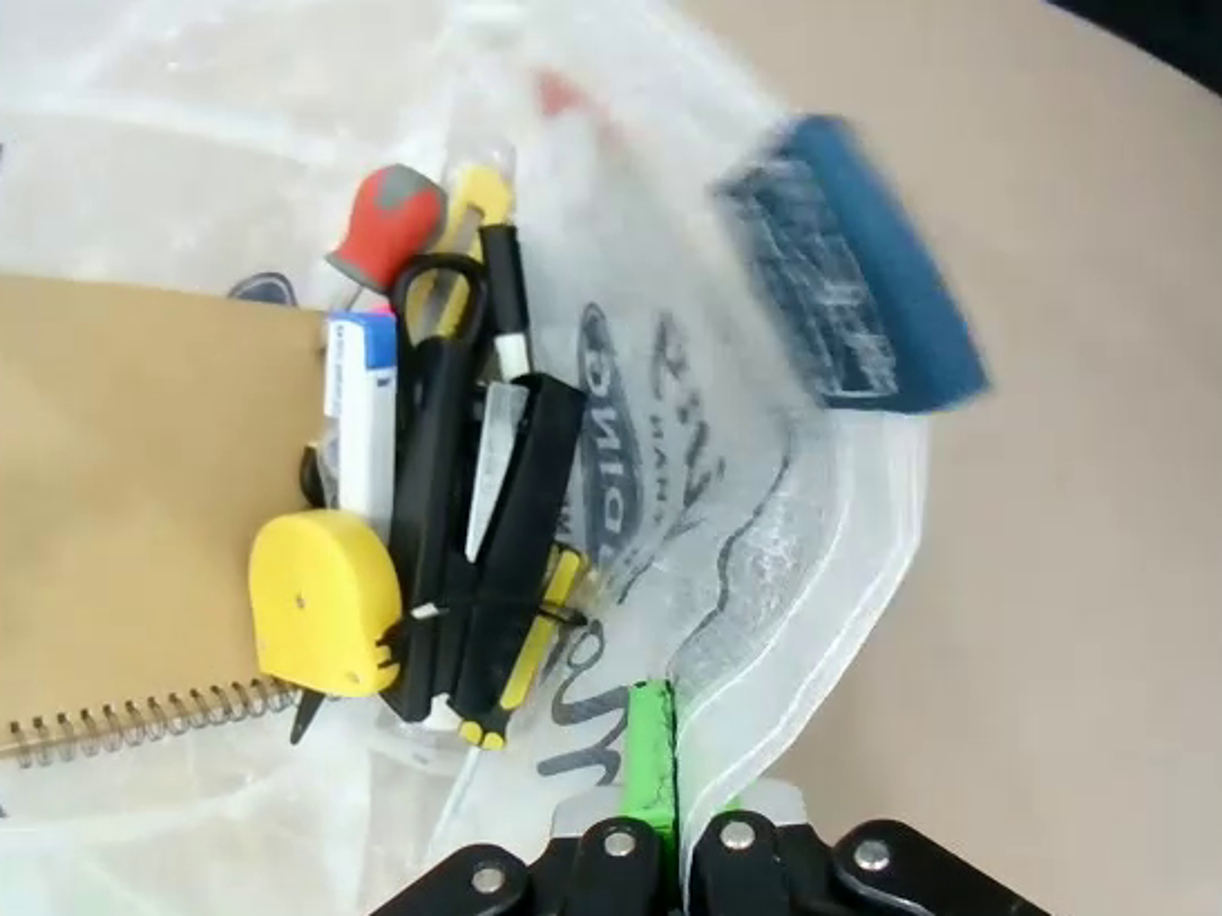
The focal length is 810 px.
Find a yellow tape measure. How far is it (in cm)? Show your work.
Pixel: (327, 606)
Opposite edges: (325, 510), (325, 695)
Span in pixels = 695 - 510 = 185 px
Real span: about 6.6 cm
Distance = focal length * real span / span in pixels = 810 * 6.6 / 185 = 28.9 cm
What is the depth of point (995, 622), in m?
0.223
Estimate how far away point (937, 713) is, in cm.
23.0
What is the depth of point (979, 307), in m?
0.216
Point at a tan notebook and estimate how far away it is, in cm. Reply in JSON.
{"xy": [117, 514], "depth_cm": 25.1}
